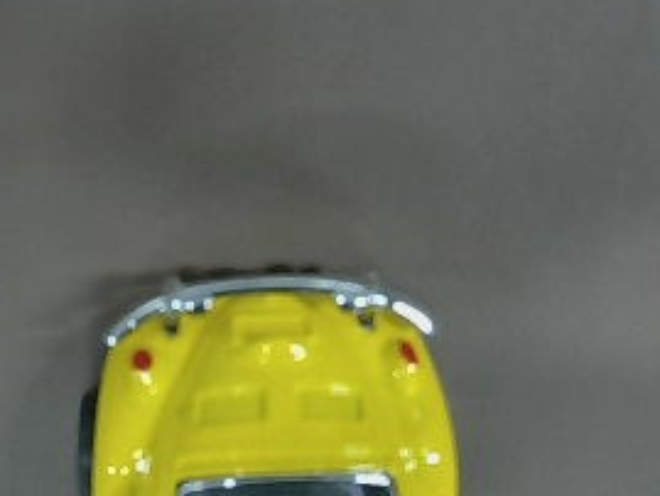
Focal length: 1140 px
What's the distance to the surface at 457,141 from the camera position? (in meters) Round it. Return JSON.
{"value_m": 0.15}
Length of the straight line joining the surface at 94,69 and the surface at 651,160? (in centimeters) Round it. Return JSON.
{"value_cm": 7}
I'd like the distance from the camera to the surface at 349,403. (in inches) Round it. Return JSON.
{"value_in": 5}
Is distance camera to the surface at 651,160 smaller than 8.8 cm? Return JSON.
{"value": false}
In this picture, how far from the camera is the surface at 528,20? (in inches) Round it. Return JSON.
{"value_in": 6}
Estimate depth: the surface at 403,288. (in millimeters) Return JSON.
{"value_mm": 157}
